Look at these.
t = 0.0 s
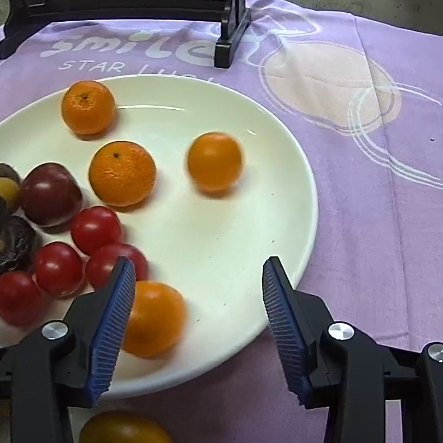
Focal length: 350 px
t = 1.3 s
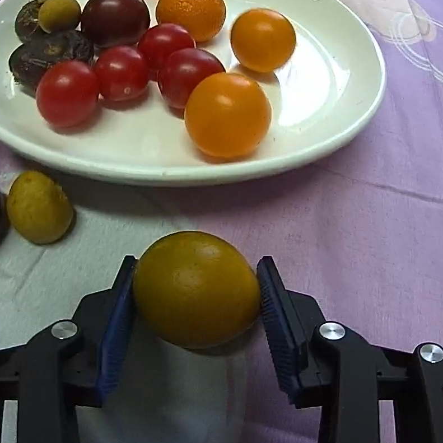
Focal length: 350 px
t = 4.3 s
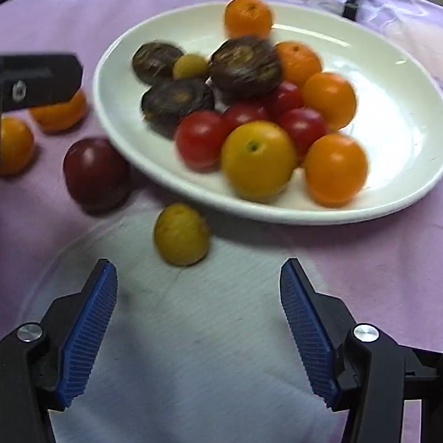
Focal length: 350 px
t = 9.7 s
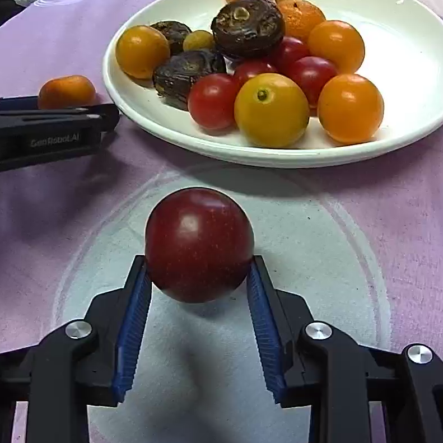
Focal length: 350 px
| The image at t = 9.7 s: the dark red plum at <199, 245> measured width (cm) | 3.5 |
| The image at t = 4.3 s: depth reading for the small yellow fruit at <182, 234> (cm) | 15.4 |
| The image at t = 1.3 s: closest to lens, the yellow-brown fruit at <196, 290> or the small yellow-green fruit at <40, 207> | yellow-brown fruit |
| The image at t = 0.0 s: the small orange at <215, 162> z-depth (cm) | 20.9 |
